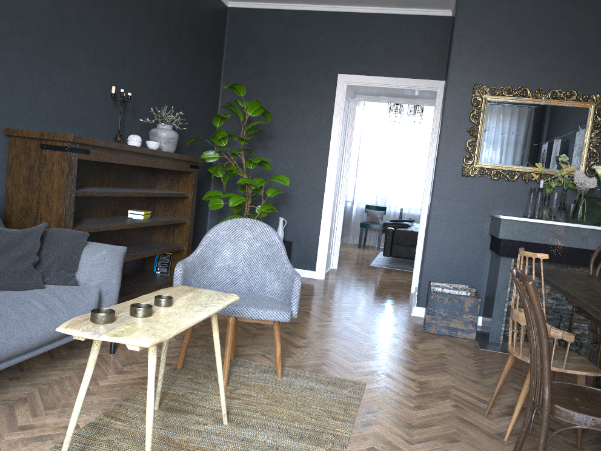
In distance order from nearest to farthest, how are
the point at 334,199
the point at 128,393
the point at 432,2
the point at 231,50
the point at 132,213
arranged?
the point at 128,393 < the point at 132,213 < the point at 432,2 < the point at 231,50 < the point at 334,199

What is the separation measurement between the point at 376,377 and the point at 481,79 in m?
2.79

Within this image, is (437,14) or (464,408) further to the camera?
(437,14)

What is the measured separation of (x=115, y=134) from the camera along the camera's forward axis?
14.1ft

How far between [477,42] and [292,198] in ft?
8.35

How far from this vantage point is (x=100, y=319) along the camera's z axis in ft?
5.32

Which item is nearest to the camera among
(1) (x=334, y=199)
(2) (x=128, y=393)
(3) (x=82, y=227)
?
(2) (x=128, y=393)

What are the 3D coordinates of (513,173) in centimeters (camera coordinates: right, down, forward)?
(177, -43, 446)

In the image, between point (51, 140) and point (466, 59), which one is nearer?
point (51, 140)

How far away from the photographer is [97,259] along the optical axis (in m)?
2.77

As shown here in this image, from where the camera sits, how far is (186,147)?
5.56m

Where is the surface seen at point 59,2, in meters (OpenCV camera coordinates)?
(-1.55, -1.43, 3.49)

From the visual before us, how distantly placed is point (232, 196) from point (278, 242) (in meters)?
2.26

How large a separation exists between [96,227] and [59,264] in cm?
91

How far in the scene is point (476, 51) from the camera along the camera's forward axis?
4531 millimetres

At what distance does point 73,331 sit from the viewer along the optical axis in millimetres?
1554

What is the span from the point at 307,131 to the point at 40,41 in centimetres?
316

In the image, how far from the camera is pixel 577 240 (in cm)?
387

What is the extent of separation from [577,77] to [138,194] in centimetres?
360

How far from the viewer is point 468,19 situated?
4.53 metres

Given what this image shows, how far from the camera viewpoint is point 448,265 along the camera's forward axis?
4666 mm

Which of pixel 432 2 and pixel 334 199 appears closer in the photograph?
pixel 432 2

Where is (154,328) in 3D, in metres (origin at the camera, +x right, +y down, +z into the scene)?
(-0.45, 0.31, 1.64)
